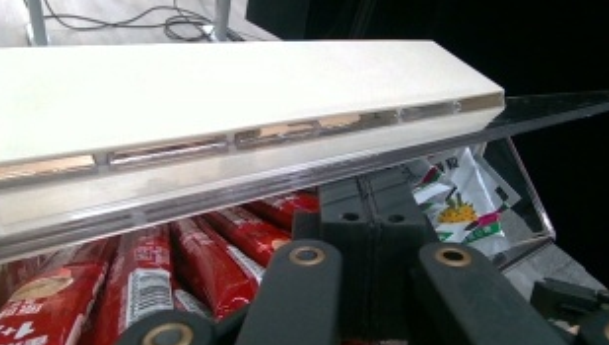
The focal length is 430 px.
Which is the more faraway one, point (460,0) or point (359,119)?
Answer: point (460,0)
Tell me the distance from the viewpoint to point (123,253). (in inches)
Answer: roughly 5.8 inches
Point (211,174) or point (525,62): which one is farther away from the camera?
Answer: point (525,62)
